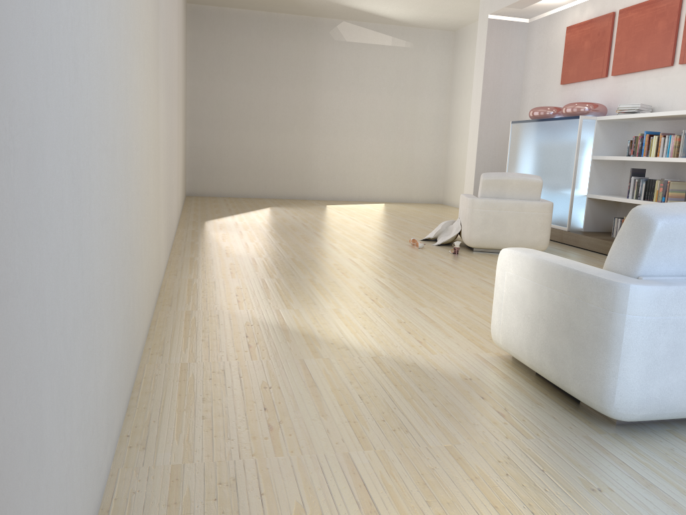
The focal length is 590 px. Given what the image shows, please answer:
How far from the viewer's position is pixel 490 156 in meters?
9.78

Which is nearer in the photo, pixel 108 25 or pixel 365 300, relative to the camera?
pixel 108 25

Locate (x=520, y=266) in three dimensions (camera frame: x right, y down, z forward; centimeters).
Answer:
(81, 4, 270)

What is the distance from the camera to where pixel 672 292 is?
6.82 ft

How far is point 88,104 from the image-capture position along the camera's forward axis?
54.4 inches

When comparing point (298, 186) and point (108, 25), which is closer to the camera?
point (108, 25)

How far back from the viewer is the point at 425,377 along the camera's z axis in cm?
266

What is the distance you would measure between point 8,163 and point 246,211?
862 cm

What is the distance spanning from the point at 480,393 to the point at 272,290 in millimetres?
2000

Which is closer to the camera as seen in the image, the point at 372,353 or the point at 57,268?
the point at 57,268

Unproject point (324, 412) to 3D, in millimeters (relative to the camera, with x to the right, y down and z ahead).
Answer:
(-70, 586, 2254)

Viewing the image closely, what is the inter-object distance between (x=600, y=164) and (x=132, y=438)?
6.79 m

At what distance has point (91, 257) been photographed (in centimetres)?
144

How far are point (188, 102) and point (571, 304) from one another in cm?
1034

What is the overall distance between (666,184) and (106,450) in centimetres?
617

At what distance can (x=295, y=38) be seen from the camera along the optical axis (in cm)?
1164

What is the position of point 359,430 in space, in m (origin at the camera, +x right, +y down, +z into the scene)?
(0.06, 0.62, 2.11)

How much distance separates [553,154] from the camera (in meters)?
7.65

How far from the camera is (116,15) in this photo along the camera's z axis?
1844 mm

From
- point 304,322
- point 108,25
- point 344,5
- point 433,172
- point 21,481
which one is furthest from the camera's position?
point 433,172

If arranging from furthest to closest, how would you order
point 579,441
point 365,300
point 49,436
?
point 365,300 → point 579,441 → point 49,436

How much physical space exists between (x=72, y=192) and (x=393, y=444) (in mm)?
1335

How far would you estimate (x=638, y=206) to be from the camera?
2206mm
